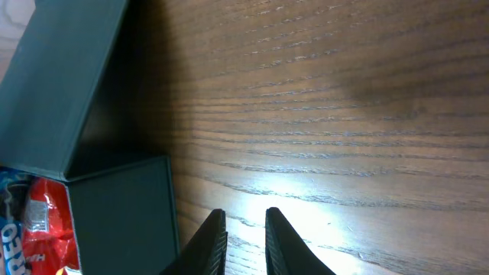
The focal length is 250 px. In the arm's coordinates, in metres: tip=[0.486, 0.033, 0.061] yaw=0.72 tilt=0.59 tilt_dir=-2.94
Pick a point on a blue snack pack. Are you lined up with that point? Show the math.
Blue snack pack: at (16, 179)
Where the gripper would land: (298, 177)
Error right in the picture ≈ -0.255 m
Error up in the picture ≈ -0.027 m
Picture right, in the arm's axes = (cos(yaw), sin(yaw)) = (cos(0.72), sin(0.72)) = (0.752, 0.659)
Picture up, in the arm's axes = (-sin(yaw), cos(yaw)) = (-0.659, 0.752)
Move = error right · picture right + error up · picture up = -0.255 · (0.752, 0.659) + (-0.027) · (-0.659, 0.752) = (-0.174, -0.188) m
Goal = tip + move = (0.486, 0.033) + (-0.174, -0.188) = (0.312, -0.155) m
Distance to move = √((-0.174)² + (-0.188)²) = 0.256 m
Lined up (within 0.02 m)? 0.256 ≥ 0.02, so no
